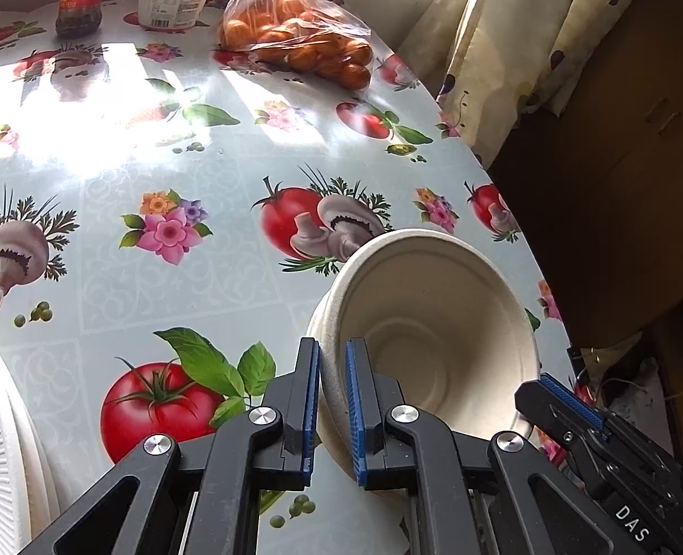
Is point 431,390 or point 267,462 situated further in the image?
point 431,390

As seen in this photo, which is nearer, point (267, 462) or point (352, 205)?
point (267, 462)

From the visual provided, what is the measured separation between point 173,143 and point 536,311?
378 millimetres

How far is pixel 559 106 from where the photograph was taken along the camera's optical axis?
749mm

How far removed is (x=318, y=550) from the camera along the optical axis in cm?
13.5

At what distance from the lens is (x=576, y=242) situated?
0.806m

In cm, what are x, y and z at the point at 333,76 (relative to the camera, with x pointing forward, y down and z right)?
(37.3, -25.1, -0.9)

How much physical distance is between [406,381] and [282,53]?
373 millimetres

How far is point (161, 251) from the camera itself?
182mm

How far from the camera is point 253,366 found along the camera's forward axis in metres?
0.176

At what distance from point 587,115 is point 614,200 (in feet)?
0.832

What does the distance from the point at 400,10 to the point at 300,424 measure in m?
0.805

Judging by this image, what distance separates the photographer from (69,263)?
15.0cm

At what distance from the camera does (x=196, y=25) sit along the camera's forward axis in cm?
34.5

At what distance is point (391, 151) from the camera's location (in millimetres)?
345

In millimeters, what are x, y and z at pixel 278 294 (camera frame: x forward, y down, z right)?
(204, 11, -38)

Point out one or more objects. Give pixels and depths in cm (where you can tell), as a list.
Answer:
- curtain (526, 0): 36.0 cm
- wooden cabinet (664, 139)
- table (176, 278): 17.9 cm

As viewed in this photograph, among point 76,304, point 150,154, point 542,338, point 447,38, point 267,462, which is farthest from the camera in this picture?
point 447,38
